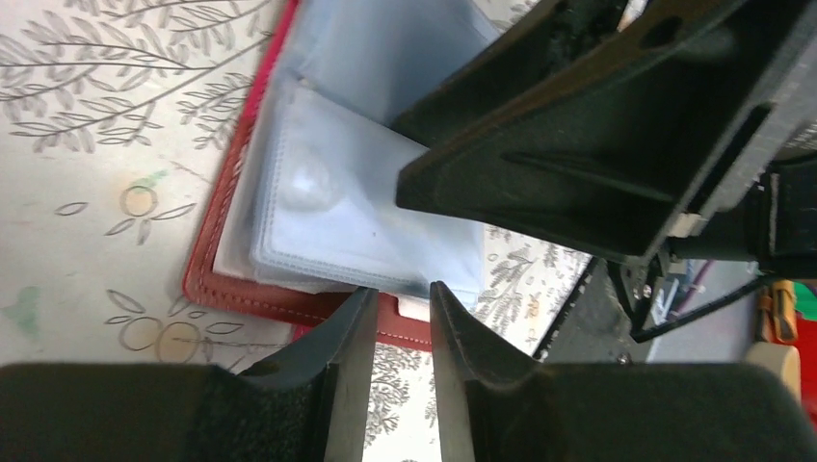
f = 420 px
Which side edge of the image is the whitish leaf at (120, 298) close to, left or right?
(A) right (B) left
-> B
If you push the whitish leaf sideways from its left side, as seen from the camera, does it move toward the gripper or away from the gripper?
(A) away from the gripper (B) toward the gripper
-> B
